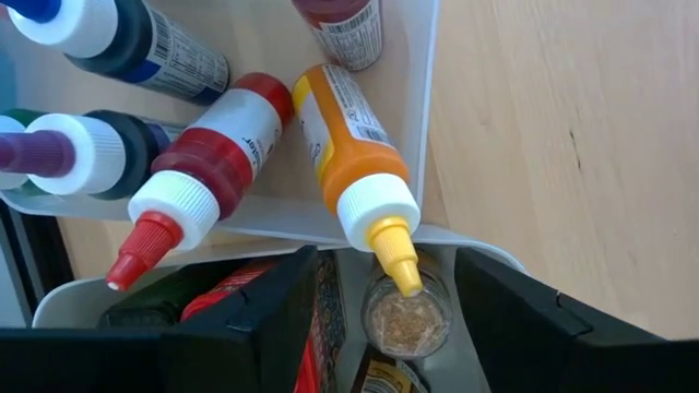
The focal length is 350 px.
1. With x increasing rightward in the image, would sorting the list [the orange bottle near <363, 175>, the red-capped bottle near <208, 167>] by ascending x leave it unchanged?
no
2. If the photo were rotated 180 degrees, which side of the red-capped bottle near <208, 167> would the orange bottle near <363, 175> be on, left or right?
left
